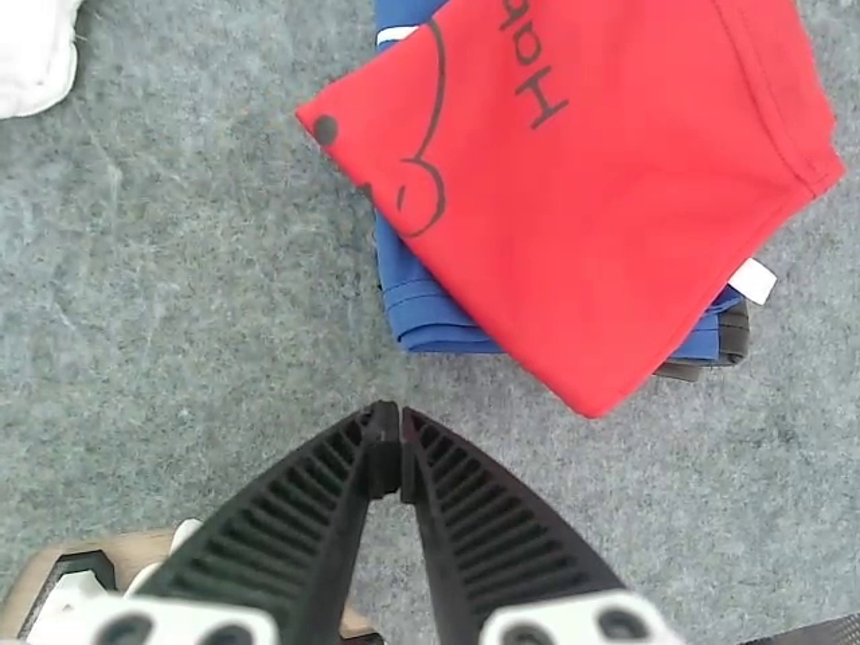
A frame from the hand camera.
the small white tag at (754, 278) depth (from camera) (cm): 23
